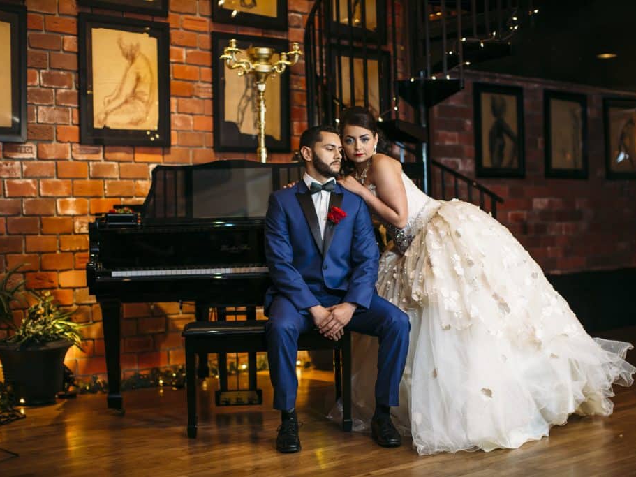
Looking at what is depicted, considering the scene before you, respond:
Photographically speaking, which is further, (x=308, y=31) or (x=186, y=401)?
(x=308, y=31)

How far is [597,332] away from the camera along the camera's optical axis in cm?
702

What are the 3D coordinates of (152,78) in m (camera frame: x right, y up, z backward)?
(-1.09, 1.05, -5.20)

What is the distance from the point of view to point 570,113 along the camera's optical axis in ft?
26.4

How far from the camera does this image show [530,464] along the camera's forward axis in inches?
118

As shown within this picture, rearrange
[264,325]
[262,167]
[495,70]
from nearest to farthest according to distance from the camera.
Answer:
[264,325] → [262,167] → [495,70]

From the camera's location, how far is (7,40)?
470 cm

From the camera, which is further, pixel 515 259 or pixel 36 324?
pixel 36 324

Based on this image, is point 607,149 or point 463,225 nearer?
point 463,225

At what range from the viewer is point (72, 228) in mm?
4933

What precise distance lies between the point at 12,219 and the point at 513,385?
10.1ft

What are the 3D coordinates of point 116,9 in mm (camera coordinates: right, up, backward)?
(-1282, 1460, -5049)

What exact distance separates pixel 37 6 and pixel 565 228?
17.7ft

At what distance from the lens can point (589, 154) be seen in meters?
8.28

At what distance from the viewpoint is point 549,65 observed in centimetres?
710

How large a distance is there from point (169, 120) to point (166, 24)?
0.63 meters

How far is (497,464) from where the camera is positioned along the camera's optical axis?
3012 mm

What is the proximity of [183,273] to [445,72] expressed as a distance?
91.5 inches

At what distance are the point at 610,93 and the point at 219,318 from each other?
586cm

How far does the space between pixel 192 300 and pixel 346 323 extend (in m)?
0.98

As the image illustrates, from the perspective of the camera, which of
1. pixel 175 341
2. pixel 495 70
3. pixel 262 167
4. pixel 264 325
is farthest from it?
pixel 495 70

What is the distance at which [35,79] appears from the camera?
15.8ft

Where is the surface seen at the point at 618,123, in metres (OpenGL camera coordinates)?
(3.24, 1.24, -8.52)
